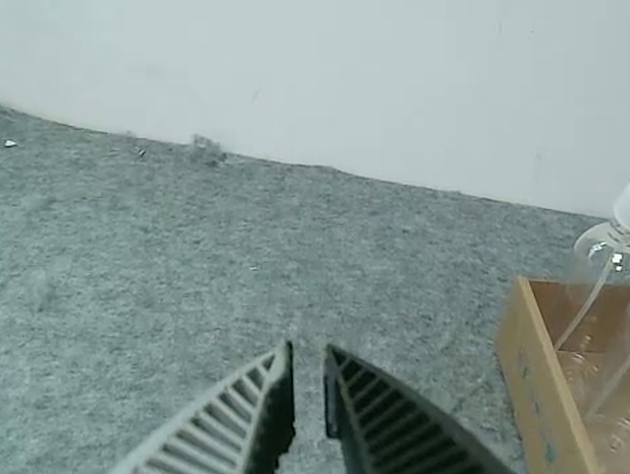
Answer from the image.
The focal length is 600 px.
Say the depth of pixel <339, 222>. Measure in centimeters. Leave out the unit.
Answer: 43.9
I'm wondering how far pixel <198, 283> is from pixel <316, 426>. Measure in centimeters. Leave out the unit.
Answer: 12.8
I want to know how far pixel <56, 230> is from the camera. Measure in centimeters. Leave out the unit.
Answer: 41.3
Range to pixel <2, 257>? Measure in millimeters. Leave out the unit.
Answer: 386
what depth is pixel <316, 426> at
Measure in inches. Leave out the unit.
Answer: 11.3
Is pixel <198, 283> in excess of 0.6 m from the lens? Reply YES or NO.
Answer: NO
